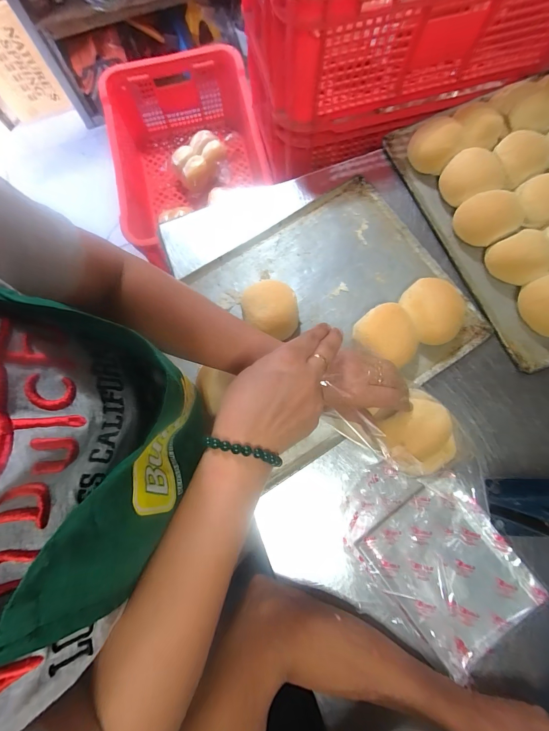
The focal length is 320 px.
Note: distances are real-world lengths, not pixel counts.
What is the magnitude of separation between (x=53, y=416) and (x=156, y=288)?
16.4 centimetres

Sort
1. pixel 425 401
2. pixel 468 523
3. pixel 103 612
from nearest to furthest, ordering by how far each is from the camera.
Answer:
pixel 103 612, pixel 425 401, pixel 468 523

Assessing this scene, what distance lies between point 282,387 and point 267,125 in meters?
0.79

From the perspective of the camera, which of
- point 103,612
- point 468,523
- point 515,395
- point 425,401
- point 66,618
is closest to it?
point 66,618

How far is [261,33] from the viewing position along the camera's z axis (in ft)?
1.98

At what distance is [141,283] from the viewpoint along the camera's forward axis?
296mm

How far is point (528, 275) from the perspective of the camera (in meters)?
0.47

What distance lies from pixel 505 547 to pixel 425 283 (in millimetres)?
370

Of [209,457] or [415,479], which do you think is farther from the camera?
[415,479]

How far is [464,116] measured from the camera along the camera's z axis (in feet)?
1.69

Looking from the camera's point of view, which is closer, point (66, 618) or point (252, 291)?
point (66, 618)

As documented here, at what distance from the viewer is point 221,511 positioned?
226 millimetres

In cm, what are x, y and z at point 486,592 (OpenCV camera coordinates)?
(26.8, 28.7, 40.3)

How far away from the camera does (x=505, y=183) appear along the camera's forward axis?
1.657ft

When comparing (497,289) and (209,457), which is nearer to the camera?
(209,457)

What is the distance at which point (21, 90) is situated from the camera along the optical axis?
4.514 feet

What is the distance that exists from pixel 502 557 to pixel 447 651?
0.13m

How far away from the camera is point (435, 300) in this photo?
1.464ft

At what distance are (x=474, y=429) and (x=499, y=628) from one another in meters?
0.24

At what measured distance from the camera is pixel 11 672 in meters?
0.14

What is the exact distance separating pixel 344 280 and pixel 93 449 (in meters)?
0.41

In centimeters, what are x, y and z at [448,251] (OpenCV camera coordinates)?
(27.7, -18.2, 50.9)

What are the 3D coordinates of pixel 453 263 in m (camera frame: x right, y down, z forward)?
(0.283, -0.161, 0.505)
